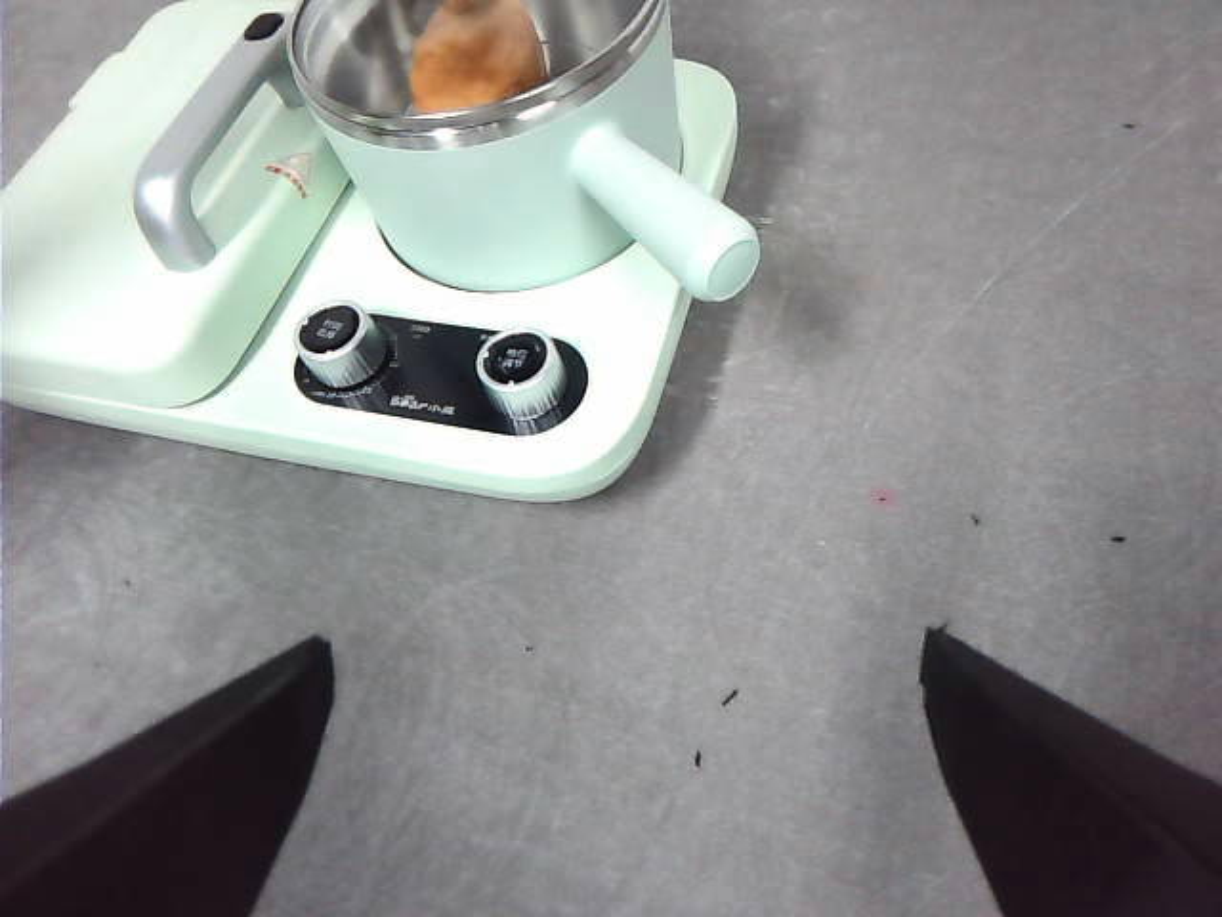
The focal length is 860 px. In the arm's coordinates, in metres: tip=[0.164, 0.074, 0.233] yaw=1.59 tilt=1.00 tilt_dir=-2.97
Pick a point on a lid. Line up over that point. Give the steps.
Lid: pixel (111, 325)
Spot straight below the gripper: (766, 897)
Offset right in the picture ≈ -0.250 m
Offset up in the picture ≈ 0.208 m
Picture right, in the arm's axes = (cos(yaw), sin(yaw)) = (cos(1.59), sin(1.59)) = (-0.019, 1.000)
Picture up, in the arm's axes = (-sin(yaw), cos(yaw)) = (-1.000, -0.019)
Move = offset right × picture right + offset up × picture up = -0.250 × (-0.019, 1.000) + 0.208 × (-1.000, -0.019) = (-0.203, -0.254) m
Goal = tip + move = (0.164, 0.074) + (-0.203, -0.254) = (-0.039, -0.180) m
Distance to move = √((-0.203)² + (-0.254)²) = 0.325 m
Lined up before the move (within 0.02 m)? 0.325 ≥ 0.02, so no
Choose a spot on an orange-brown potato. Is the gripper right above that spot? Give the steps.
Orange-brown potato: pixel (478, 56)
Spot straight below the gripper: (766, 897)
Offset right in the picture ≈ -0.079 m
Offset up in the picture ≈ 0.289 m
Picture right, in the arm's axes = (cos(yaw), sin(yaw)) = (cos(1.59), sin(1.59)) = (-0.019, 1.000)
Picture up, in the arm's axes = (-sin(yaw), cos(yaw)) = (-1.000, -0.019)
Move = offset right × picture right + offset up × picture up = -0.079 × (-0.019, 1.000) + 0.289 × (-1.000, -0.019) = (-0.287, -0.084) m
Goal = tip + move = (0.164, 0.074) + (-0.287, -0.084) = (-0.123, -0.010) m
Distance to move = √((-0.287)² + (-0.084)²) = 0.299 m
Lined up (within 0.02 m)? 0.299 ≥ 0.02, so no
